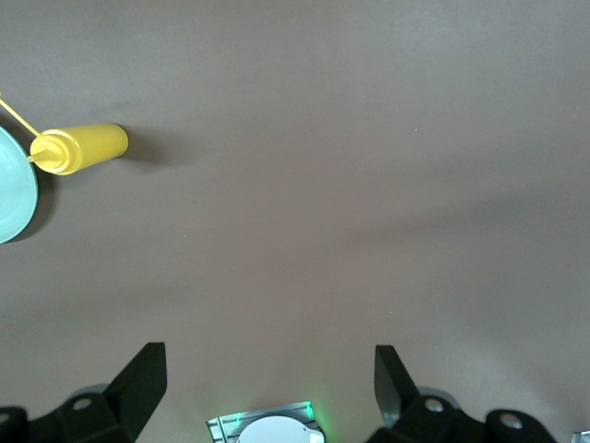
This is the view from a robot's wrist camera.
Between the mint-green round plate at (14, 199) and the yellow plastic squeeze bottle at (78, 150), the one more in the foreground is the yellow plastic squeeze bottle.
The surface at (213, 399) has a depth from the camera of 64.8 centimetres.
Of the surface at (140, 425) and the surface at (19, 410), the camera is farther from the surface at (140, 425).
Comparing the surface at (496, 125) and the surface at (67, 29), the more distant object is the surface at (496, 125).
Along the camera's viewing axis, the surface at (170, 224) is 54.2 centimetres out.
